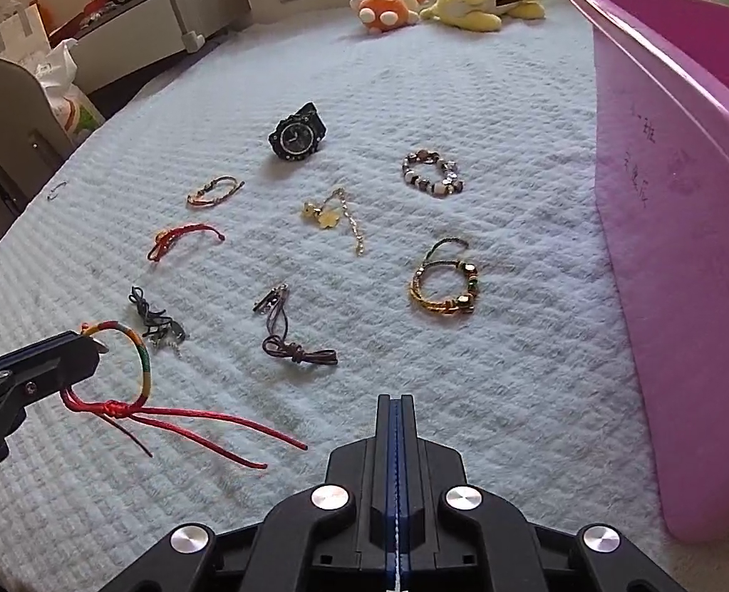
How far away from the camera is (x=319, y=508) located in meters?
0.077

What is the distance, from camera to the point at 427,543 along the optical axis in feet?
0.237

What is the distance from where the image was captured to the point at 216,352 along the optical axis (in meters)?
0.317

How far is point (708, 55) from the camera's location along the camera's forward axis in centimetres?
23.2

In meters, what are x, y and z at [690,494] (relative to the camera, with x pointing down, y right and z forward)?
(0.086, 0.141, 0.137)

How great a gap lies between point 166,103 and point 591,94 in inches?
32.75

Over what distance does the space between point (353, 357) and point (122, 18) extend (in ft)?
3.863

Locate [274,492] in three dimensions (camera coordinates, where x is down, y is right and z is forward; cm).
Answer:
(11.3, -5.3, 23.2)

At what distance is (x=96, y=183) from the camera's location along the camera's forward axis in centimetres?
63.4

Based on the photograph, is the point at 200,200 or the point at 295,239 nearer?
the point at 295,239

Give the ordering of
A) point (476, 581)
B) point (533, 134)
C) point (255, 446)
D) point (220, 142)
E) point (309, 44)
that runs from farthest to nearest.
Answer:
point (309, 44)
point (220, 142)
point (533, 134)
point (255, 446)
point (476, 581)

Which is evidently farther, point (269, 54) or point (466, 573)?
point (269, 54)

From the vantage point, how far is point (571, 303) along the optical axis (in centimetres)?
27.0

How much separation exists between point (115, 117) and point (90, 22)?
39.7cm

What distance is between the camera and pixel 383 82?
2.019ft

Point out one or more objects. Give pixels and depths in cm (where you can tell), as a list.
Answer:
- low shelf (161,17): 87.9 cm
- chair (11,124)

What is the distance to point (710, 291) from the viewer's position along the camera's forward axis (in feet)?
0.397

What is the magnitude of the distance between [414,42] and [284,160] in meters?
0.446
